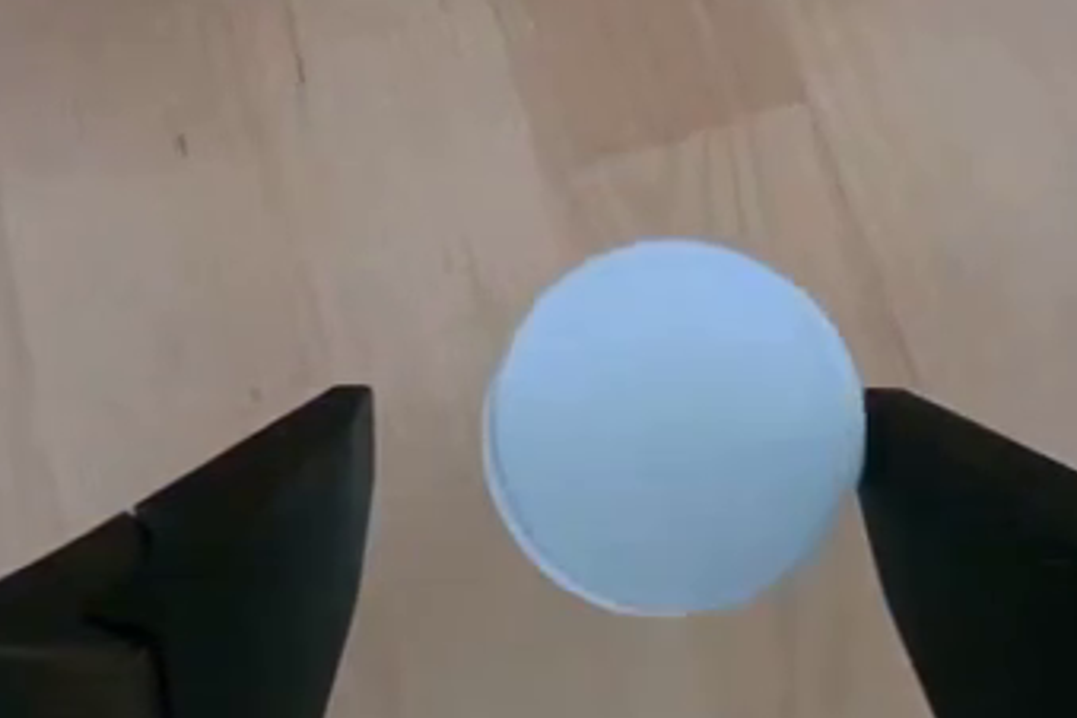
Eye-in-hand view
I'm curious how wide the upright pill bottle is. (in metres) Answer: 0.035 metres
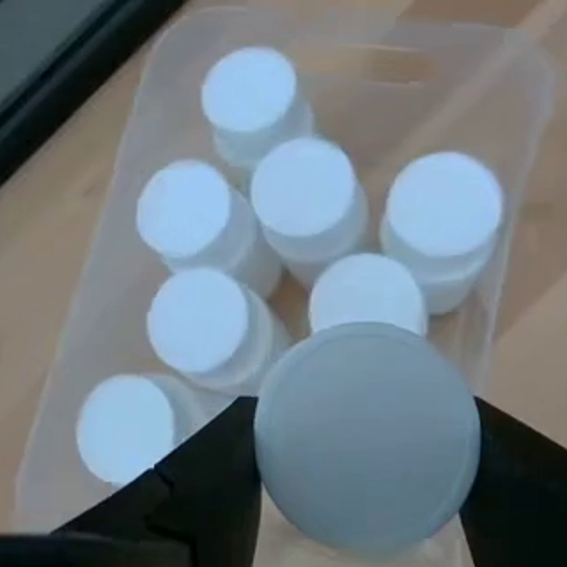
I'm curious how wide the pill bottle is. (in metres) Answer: 0.035 metres
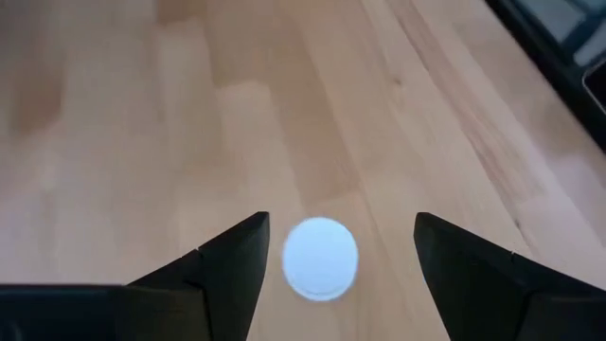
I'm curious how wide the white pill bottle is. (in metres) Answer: 0.036 metres
